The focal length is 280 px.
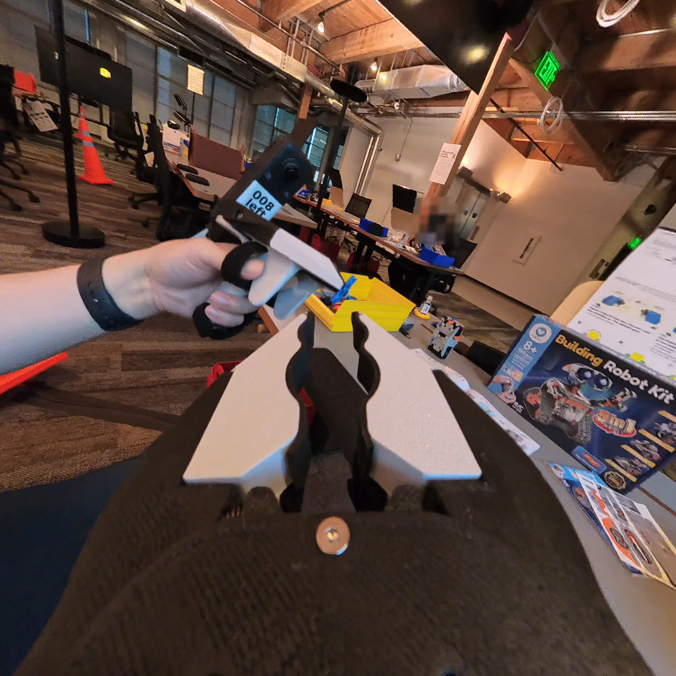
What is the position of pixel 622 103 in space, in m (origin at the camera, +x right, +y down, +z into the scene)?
(4.067, -3.353, 4.052)

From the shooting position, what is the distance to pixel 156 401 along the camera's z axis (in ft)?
4.04

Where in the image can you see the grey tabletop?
(585,541)

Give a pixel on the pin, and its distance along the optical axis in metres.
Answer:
(349, 282), 0.199 metres

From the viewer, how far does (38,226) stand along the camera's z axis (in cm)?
227.5

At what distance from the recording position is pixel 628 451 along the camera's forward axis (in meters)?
0.53

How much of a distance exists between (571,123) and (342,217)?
146.88 inches

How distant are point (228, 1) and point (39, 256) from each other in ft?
19.94

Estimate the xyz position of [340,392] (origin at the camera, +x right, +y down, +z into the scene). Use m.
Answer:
(0.005, 0.099, 0.514)

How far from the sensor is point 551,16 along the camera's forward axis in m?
3.01

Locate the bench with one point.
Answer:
[555, 454]

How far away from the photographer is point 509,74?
4064 mm

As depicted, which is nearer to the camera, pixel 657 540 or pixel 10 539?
pixel 10 539

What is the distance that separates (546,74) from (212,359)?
4749 millimetres

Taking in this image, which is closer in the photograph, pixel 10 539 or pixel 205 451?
pixel 205 451

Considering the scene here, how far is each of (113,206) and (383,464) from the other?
4.44 m

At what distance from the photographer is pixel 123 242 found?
2549mm

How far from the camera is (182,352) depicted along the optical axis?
5.122 feet

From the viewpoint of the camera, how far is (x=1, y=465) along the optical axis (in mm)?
860

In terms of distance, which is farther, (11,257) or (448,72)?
(448,72)
